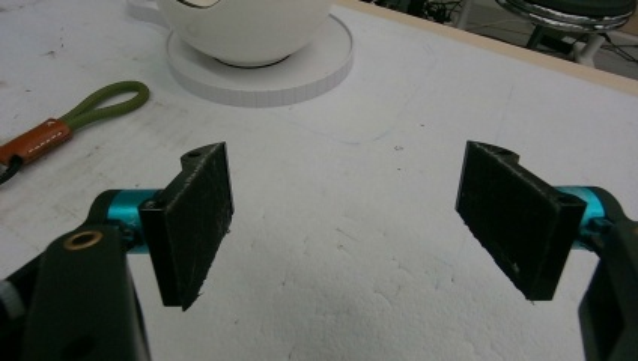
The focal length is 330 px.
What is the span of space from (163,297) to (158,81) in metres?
0.239

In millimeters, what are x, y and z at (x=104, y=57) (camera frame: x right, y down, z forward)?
(-189, -108, 287)

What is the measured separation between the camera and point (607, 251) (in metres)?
0.067

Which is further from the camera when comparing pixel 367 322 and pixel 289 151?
pixel 289 151

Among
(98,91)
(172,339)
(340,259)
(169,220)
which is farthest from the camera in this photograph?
(98,91)

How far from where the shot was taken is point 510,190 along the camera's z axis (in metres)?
0.085

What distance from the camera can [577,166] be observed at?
0.225 m

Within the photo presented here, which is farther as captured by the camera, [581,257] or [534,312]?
[581,257]

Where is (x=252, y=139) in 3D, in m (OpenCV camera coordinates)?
(-0.046, -0.029, 0.228)

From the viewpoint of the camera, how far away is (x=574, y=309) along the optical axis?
161mm

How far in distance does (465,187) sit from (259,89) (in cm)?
18.1

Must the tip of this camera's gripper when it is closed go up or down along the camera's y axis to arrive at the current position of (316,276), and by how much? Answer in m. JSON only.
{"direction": "down", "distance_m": 0.042}

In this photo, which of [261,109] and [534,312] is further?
[261,109]

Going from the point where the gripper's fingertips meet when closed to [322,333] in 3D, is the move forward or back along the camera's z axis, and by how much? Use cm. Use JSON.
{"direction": "forward", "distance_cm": 3.6}

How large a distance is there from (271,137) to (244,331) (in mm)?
128

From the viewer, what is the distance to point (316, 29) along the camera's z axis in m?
0.246

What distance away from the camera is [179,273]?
0.076 meters

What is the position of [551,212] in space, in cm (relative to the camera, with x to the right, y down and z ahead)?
(5.2, 0.7, 7.2)

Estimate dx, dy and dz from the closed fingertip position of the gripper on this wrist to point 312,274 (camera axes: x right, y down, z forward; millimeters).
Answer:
(-12, 42, 54)

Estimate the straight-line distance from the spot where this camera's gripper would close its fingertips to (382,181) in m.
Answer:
0.102

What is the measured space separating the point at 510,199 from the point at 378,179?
12.5cm

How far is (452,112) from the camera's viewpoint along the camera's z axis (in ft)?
0.846

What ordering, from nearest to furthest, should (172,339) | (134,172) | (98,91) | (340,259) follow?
(172,339) → (340,259) → (134,172) → (98,91)

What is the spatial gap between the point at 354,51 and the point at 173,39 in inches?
6.27

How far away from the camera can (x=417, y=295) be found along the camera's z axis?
16.2cm

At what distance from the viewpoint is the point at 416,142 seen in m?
0.234

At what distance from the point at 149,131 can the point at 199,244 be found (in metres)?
0.175
